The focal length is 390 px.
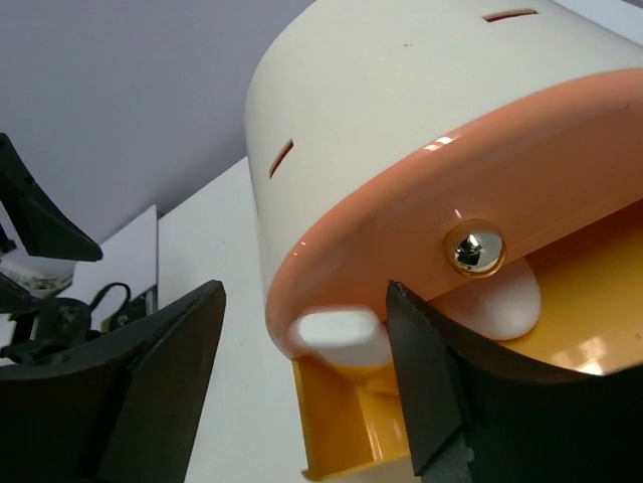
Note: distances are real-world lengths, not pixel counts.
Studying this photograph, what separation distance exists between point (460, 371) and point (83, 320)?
508 mm

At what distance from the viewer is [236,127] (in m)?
0.675

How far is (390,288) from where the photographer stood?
0.498 ft

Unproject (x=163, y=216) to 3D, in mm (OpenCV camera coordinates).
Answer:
(-286, -55, 708)

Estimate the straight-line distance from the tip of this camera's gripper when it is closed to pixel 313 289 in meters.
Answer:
0.014

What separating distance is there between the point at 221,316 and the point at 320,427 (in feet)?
0.292

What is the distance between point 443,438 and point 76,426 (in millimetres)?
71

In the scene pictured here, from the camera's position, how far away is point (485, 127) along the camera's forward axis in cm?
12.7

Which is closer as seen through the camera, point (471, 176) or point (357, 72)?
point (471, 176)

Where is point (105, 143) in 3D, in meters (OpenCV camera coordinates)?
(-0.352, -0.169, 0.635)

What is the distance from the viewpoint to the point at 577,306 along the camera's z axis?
0.220 m

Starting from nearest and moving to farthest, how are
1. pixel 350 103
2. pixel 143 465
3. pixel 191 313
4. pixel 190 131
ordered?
pixel 143 465 < pixel 191 313 < pixel 350 103 < pixel 190 131

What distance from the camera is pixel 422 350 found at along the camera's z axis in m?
0.103

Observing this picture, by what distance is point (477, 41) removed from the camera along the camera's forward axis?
149mm

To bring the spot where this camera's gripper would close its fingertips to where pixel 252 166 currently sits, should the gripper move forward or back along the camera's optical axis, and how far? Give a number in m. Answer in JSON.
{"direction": "forward", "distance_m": 0.074}

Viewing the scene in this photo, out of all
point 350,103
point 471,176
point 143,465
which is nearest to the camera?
point 143,465

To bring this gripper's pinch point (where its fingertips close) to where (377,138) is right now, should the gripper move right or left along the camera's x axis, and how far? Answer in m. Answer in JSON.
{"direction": "right", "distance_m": 0.027}

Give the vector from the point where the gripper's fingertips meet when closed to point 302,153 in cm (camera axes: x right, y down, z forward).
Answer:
(-0.2, -5.7, 2.2)

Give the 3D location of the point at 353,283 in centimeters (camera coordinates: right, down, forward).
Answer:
(1.3, 1.5, 16.4)

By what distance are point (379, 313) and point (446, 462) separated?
0.099m

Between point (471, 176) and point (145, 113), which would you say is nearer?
point (471, 176)

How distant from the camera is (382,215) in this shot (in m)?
0.140

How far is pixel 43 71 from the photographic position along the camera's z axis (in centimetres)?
54.3

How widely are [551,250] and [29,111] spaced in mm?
691

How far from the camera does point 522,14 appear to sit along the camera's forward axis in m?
0.157

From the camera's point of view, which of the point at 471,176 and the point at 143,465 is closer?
the point at 143,465

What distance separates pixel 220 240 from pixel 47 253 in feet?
0.896
